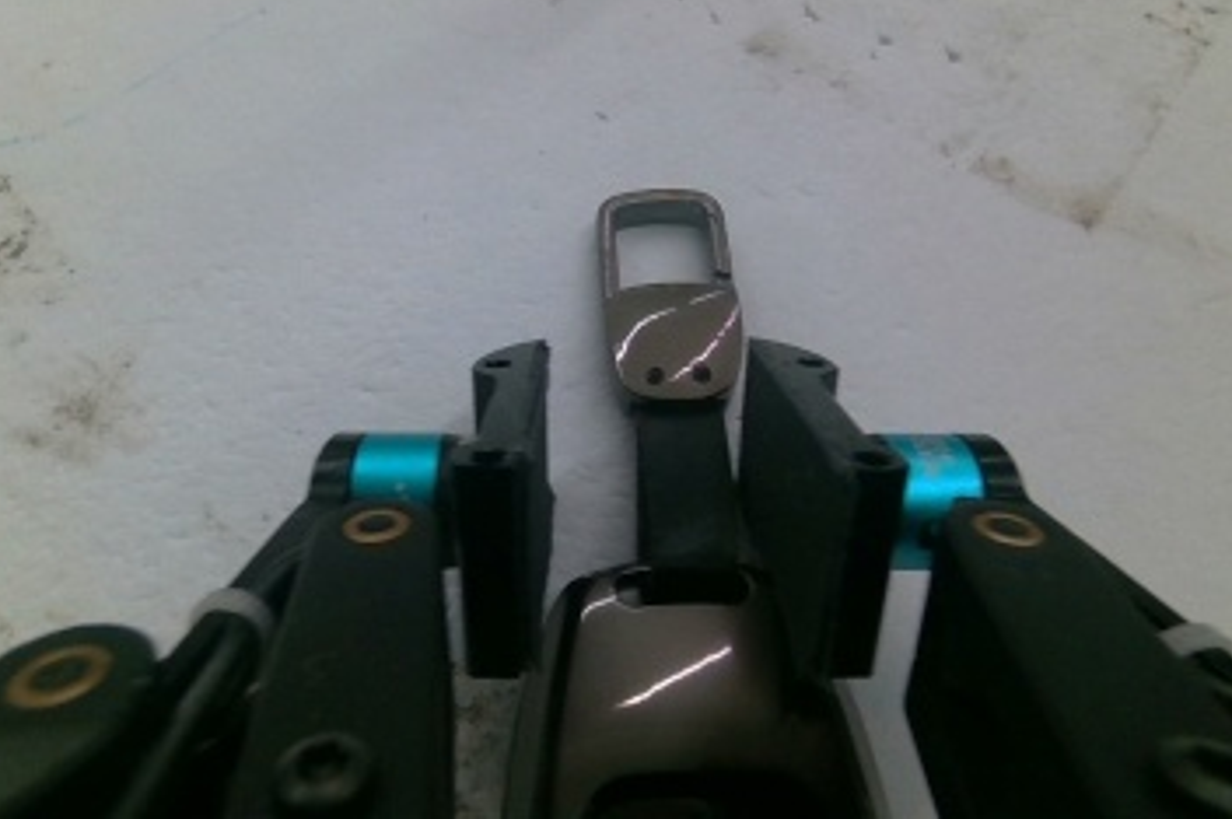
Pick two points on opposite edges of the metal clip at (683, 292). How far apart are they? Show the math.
True span ~ 1.9 cm
Endpoints: (607, 300), (733, 288)
Span in pixels = sqrt((733 - 607)**2 + (300 - 288)**2) = 127 px
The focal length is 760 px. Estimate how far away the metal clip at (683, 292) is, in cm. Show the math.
Distance = focal length * true span / span in pixels = 760 * 1.9 / 127 = 11.4 cm
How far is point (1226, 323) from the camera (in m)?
0.128
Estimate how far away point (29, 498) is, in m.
0.112
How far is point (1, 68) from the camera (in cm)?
15.4
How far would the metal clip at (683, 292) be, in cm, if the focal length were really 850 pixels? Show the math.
Distance = focal length * true span / span in pixels = 850 * 1.9 / 127 = 12.7 cm
